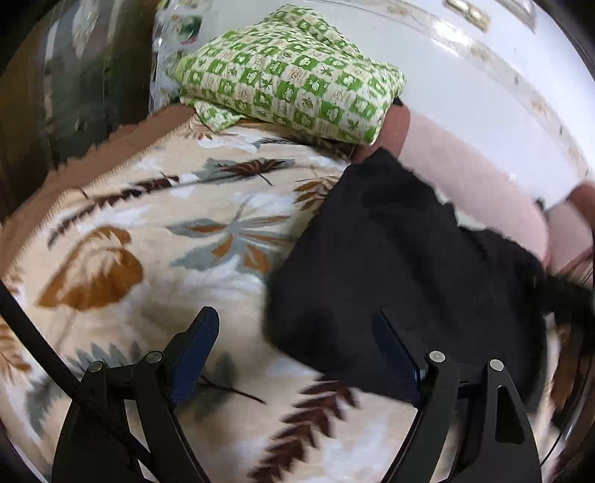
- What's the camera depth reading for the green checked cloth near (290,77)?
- 34.8cm.
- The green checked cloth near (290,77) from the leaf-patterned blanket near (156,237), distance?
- 36.8cm.
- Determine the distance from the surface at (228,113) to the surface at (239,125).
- 4.1cm.
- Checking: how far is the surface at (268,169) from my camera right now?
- 38.2cm.
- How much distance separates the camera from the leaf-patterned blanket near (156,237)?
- 22.6cm.
